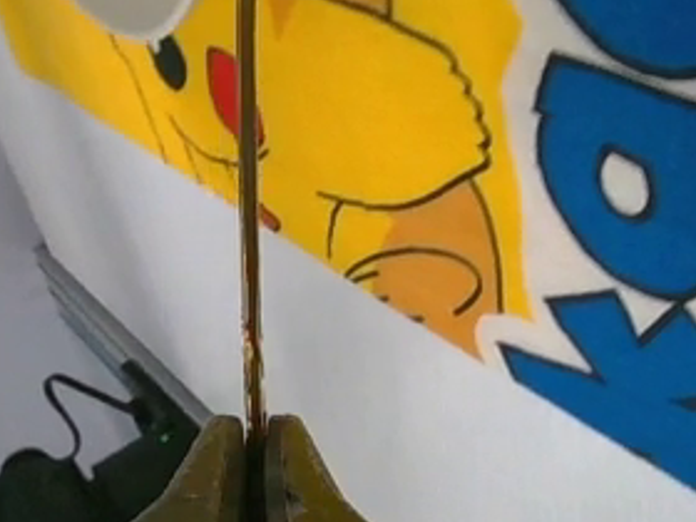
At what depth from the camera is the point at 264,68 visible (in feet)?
0.894

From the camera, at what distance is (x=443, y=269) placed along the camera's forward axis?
24.9 cm

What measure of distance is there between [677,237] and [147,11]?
15.8cm

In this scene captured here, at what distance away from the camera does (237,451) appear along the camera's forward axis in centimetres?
12.6

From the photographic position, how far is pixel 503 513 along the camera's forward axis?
29.3cm

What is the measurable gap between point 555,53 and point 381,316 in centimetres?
13.5

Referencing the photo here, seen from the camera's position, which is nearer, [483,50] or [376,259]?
[483,50]

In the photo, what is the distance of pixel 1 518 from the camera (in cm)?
57.6

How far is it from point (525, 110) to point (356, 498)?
260 mm

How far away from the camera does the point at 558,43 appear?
0.173 meters

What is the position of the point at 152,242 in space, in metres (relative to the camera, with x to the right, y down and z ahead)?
(-0.099, -0.009, 0.489)

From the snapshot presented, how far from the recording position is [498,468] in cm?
28.1

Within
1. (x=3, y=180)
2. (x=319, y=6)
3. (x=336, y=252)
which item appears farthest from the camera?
(x=3, y=180)

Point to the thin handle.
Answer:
(252, 192)

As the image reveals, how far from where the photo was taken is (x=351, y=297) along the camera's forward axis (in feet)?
1.011

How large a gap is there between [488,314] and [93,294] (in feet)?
1.703

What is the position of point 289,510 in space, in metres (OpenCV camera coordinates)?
(-0.006, 0.027, 0.102)

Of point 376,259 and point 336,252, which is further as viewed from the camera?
point 336,252
